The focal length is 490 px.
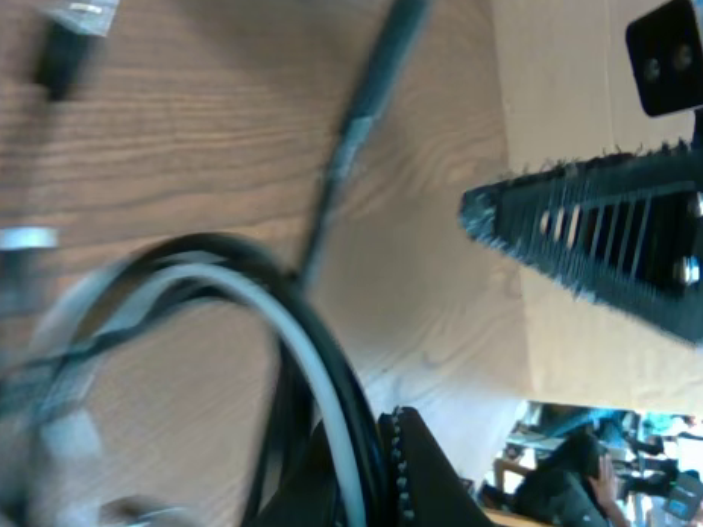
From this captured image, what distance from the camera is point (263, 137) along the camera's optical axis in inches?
14.65

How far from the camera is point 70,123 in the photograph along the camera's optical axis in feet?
0.850

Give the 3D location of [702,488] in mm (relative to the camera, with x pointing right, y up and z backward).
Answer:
(1483, -950, -2006)

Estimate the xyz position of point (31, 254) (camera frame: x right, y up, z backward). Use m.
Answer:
(-0.155, 0.005, -0.244)

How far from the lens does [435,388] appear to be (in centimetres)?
60.8

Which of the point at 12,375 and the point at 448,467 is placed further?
the point at 12,375

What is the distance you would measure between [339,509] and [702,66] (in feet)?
0.646

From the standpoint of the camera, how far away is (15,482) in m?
0.237

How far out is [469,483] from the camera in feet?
2.145

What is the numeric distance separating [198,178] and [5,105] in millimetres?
110

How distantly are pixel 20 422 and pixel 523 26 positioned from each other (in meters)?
0.843

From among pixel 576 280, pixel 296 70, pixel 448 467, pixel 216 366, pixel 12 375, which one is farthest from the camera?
pixel 296 70

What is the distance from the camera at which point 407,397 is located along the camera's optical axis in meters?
0.549

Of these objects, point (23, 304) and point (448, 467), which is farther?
point (23, 304)

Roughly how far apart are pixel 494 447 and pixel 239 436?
559 mm

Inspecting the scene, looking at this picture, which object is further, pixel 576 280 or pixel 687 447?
pixel 687 447

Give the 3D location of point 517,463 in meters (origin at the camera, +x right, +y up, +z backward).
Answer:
(0.768, -0.928, -2.251)

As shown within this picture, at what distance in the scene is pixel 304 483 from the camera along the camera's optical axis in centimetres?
6.5

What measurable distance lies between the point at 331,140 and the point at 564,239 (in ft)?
1.020

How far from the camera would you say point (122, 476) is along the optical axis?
28.0 centimetres

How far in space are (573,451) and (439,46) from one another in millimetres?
1778

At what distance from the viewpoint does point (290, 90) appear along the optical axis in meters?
0.399

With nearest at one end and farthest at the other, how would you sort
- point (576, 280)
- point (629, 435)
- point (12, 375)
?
1. point (576, 280)
2. point (12, 375)
3. point (629, 435)
